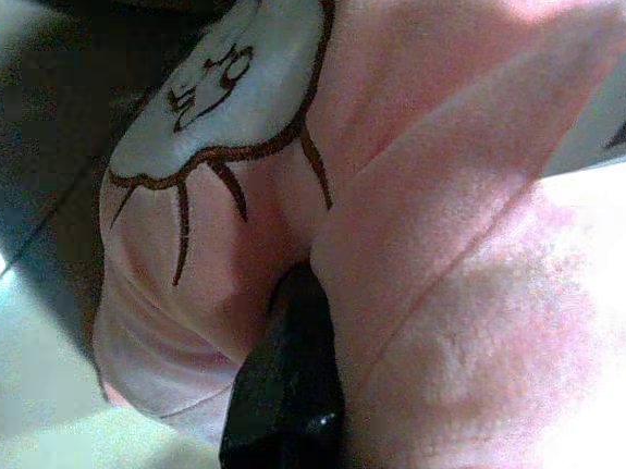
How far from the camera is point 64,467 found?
295 millimetres

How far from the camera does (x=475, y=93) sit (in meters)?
0.062

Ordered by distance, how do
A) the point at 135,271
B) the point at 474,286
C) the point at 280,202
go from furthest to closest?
the point at 135,271, the point at 280,202, the point at 474,286

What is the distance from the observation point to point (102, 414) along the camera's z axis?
30.9 cm

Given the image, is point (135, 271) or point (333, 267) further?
point (135, 271)

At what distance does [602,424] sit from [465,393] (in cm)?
1.8

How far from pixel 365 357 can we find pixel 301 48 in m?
0.064

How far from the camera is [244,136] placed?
9.6cm

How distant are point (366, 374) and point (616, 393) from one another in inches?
1.23

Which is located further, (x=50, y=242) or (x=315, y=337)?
(x=50, y=242)

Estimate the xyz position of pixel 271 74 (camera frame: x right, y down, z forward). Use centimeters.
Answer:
(-0.9, -3.4, 9.6)

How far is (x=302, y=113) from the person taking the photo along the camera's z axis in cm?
8.8

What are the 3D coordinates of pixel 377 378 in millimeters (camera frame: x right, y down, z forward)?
(9, 19, 59)

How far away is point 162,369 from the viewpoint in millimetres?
150

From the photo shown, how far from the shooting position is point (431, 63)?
7.1cm

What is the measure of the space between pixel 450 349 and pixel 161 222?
7.4cm

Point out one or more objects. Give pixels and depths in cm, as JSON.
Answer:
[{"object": "pink fabric", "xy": [464, 308], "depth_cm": 5.6}]

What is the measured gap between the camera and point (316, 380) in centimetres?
6.1
